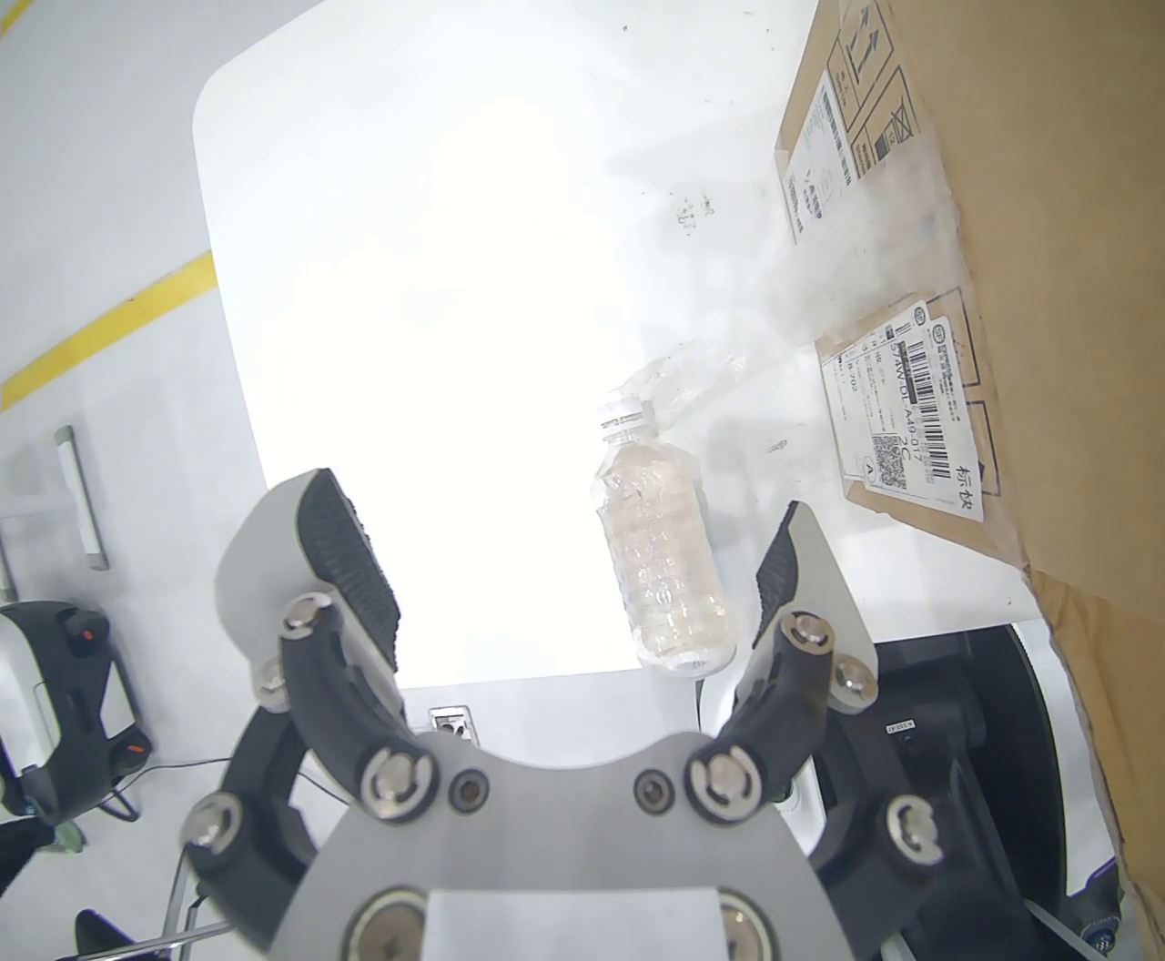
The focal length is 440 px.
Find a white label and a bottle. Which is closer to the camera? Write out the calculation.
White label: at (892, 389), depth ≈ 19.2 cm
Bottle: at (644, 481), depth ≈ 28.4 cm
Compare the depths: 19.2 < 28.4
Closer: white label
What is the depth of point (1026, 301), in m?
0.11
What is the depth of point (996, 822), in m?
0.55
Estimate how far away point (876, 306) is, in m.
0.18
